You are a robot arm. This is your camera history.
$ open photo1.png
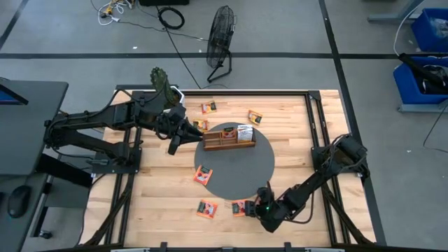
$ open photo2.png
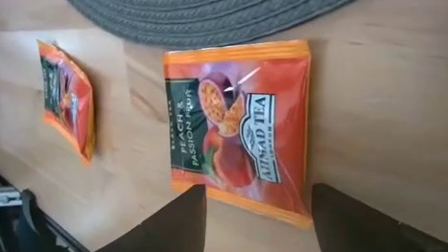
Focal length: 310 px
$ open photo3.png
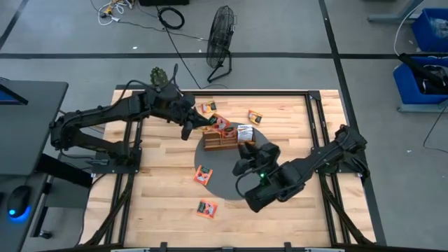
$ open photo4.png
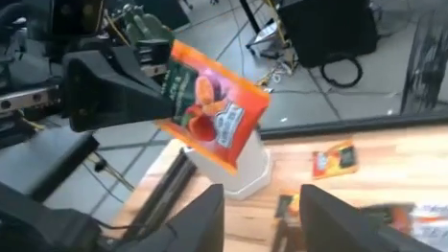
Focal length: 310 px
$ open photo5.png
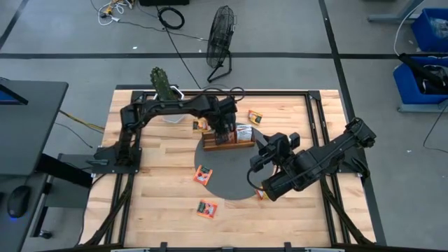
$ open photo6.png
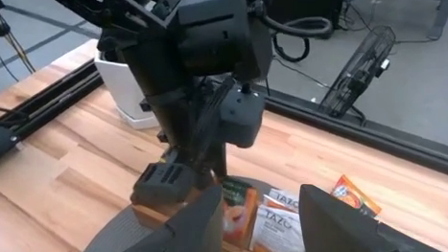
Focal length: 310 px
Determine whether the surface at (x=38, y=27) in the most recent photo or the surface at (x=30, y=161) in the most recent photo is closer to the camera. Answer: the surface at (x=30, y=161) in the most recent photo
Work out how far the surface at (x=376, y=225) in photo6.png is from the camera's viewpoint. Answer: 7.2 centimeters
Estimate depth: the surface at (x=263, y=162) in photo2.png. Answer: 10.9 centimeters
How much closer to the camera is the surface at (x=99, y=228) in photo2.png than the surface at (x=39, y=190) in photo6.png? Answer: 25.7 centimeters
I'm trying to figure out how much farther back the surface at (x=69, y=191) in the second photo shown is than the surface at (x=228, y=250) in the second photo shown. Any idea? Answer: 12.5 centimeters
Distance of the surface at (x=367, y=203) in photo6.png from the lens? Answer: 44.4 centimeters
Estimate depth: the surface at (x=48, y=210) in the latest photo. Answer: 47.6 centimeters
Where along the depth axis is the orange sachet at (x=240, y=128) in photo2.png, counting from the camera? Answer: 11.3 centimeters
